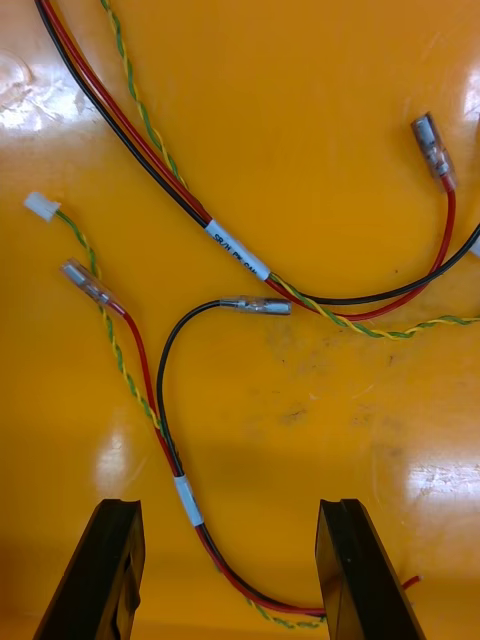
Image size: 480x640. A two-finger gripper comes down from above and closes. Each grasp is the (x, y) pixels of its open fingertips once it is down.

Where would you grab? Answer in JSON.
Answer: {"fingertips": [[74, 316], [132, 261]]}

